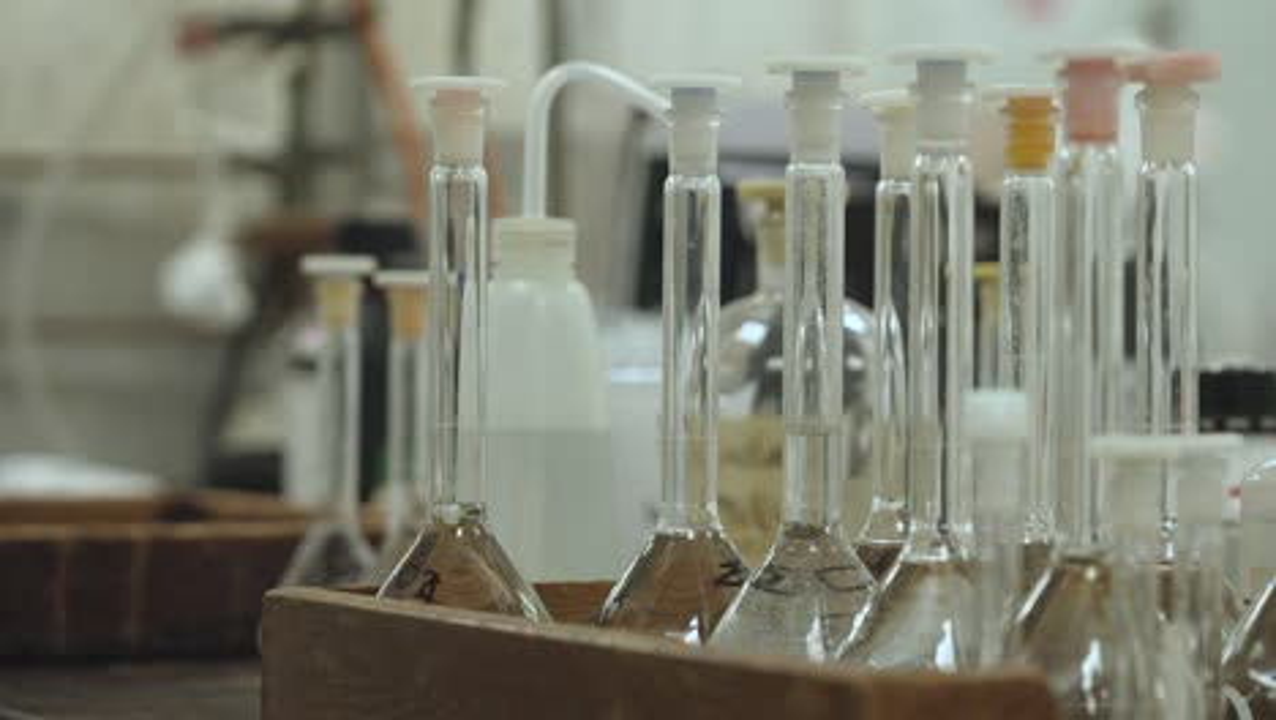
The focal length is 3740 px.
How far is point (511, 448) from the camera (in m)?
1.652
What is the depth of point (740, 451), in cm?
170.2
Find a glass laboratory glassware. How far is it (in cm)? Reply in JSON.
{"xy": [933, 388], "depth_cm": 125.4}
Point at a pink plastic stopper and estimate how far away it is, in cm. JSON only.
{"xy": [1176, 69], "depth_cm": 125.4}
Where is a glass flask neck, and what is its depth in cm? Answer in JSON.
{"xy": [939, 331], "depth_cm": 125.7}
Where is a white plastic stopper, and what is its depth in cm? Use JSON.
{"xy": [816, 105], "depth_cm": 129.3}
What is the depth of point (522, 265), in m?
1.679
